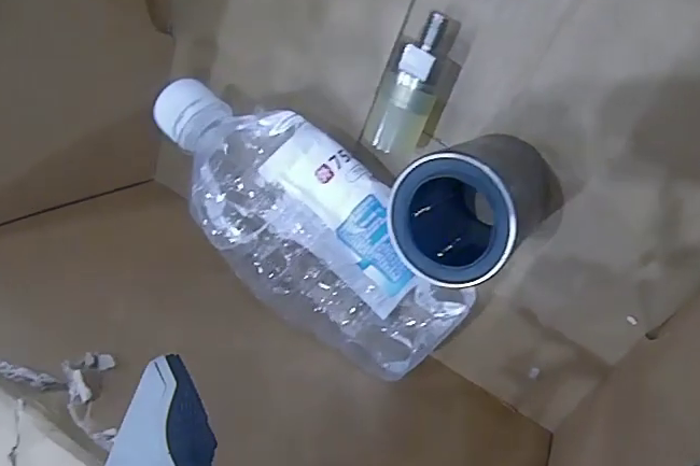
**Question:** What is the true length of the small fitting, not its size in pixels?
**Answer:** 7.3 centimetres

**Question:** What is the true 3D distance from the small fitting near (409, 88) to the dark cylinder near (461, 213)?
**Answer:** 6.6 centimetres

